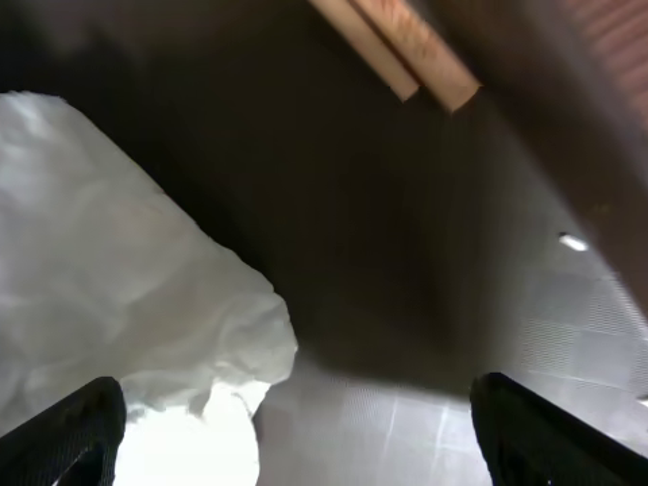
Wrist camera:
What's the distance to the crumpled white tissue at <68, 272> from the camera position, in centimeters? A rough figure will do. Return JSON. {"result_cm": 8}
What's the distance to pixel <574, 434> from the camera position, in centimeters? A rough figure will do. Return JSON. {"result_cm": 7}
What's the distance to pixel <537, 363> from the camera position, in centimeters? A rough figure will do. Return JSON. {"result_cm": 10}
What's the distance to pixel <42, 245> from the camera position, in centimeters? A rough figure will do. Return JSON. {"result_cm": 8}
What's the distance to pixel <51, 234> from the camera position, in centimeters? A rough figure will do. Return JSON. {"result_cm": 8}
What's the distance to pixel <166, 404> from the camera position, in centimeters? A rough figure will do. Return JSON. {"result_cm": 9}
